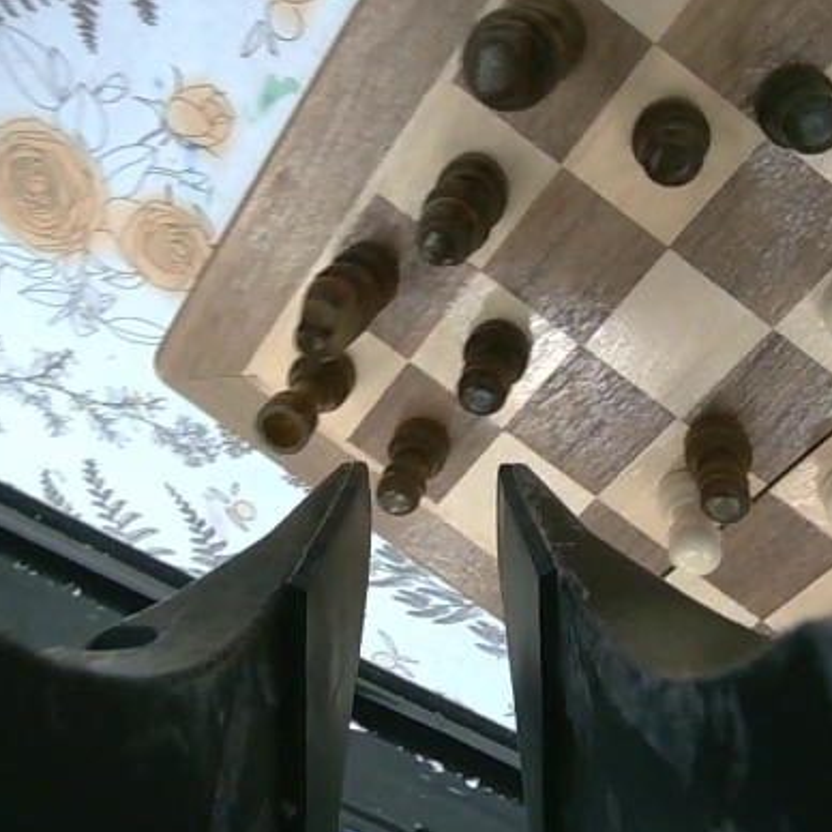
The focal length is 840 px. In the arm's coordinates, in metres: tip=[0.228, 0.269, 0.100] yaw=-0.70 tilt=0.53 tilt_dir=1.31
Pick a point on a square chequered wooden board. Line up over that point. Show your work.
Square chequered wooden board: pixel (376, 58)
Where the gripper would land: (470, 402)
Error right in the picture ≈ -0.027 m
Error up in the picture ≈ 0.069 m
Picture right, in the arm's axes = (cos(yaw), sin(yaw)) = (cos(-0.70), sin(-0.70)) = (0.765, -0.644)
Picture up, in the arm's axes = (-sin(yaw), cos(yaw)) = (0.644, 0.765)
Move = error right * picture right + error up * picture up = -0.027 * (0.765, -0.644) + 0.069 * (0.644, 0.765) = (0.024, 0.070) m
New position = tip + move = (0.228, 0.269) + (0.024, 0.070) = (0.252, 0.339) m
Distance to move = sqrt(0.024^2 + 0.070^2) = 0.074 m
Lined up already (within 0.02 m)? 0.074 >= 0.02, so no
